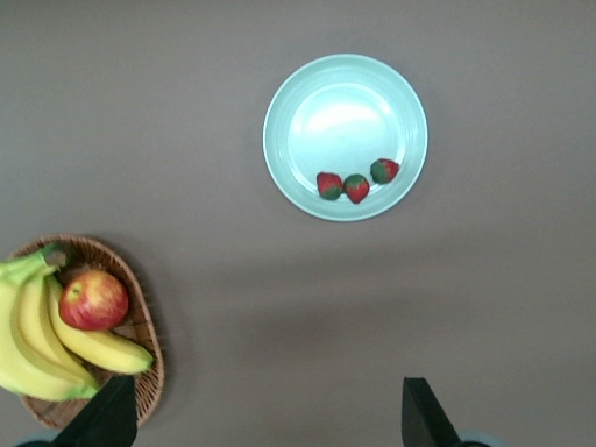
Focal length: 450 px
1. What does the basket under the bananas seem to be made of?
Woven wicker
2. Calculate the distance from the spot at (194, 288) to the plate @ (341, 113). Measure in mm. A rough figure will do. Just the number.
294
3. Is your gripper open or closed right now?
My gripper is open.
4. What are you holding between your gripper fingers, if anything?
I'm not holding anything between my fingers.
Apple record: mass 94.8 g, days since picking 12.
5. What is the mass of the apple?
94.8 g
